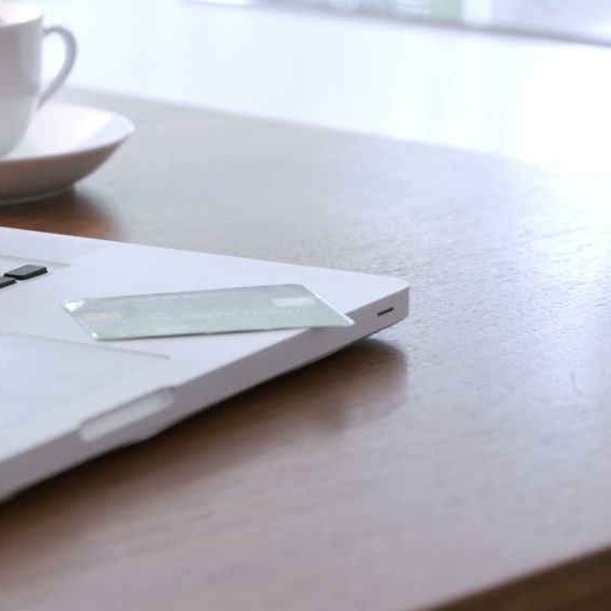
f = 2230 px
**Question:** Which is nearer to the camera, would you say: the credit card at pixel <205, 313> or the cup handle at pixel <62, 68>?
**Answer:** the credit card

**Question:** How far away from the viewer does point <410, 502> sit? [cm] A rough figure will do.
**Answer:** 60 centimeters

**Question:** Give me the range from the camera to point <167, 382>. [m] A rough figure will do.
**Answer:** 0.64 meters

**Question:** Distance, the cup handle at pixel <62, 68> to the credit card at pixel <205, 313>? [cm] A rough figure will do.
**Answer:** 34 centimeters

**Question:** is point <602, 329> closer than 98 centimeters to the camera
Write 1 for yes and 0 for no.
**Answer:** 1

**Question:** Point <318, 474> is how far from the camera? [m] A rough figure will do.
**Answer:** 0.62 meters

